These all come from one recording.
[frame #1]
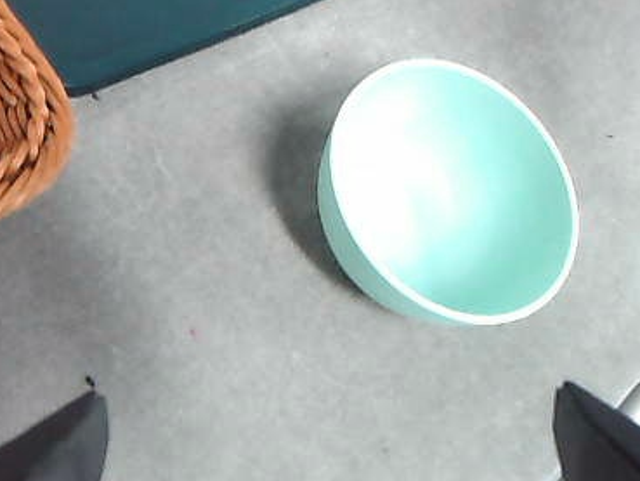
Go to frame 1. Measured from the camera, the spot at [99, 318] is 30.8 centimeters away.
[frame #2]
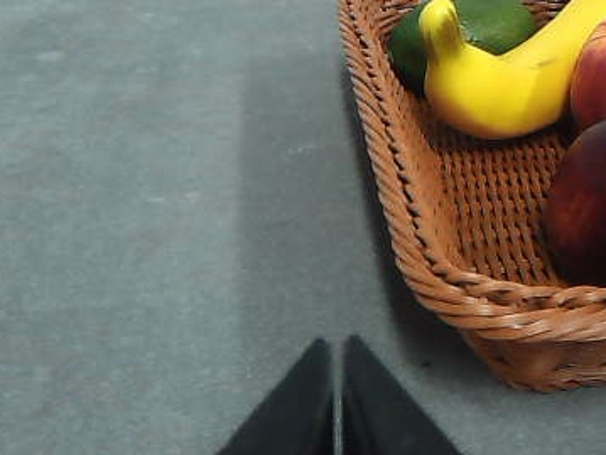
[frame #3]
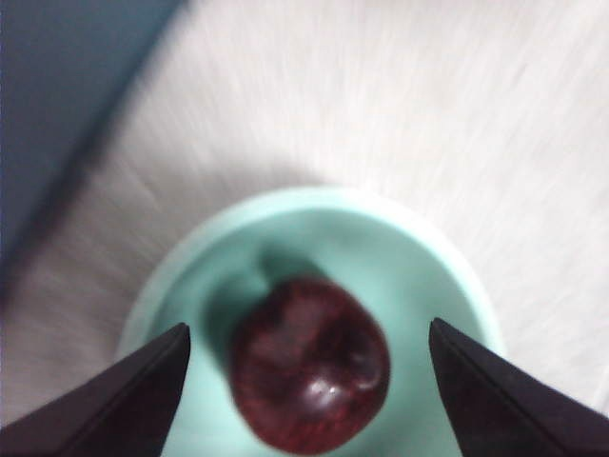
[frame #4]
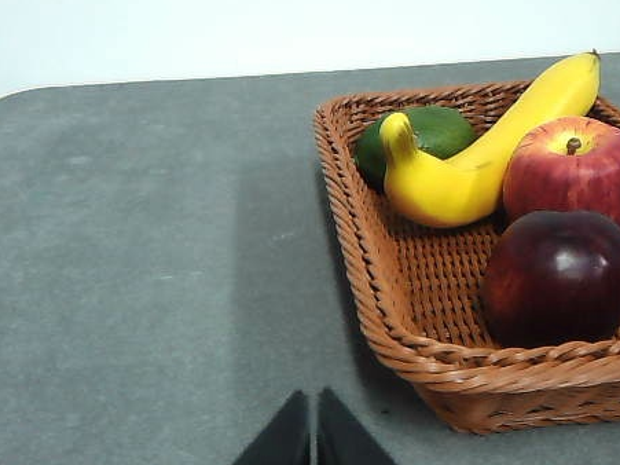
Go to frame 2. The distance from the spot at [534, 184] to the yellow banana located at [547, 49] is 6.9 centimeters.
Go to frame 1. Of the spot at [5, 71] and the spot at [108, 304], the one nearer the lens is the spot at [5, 71].
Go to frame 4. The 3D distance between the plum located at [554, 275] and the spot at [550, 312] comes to 1.6 centimeters.
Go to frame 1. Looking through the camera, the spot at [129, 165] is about 33.4 centimeters away.
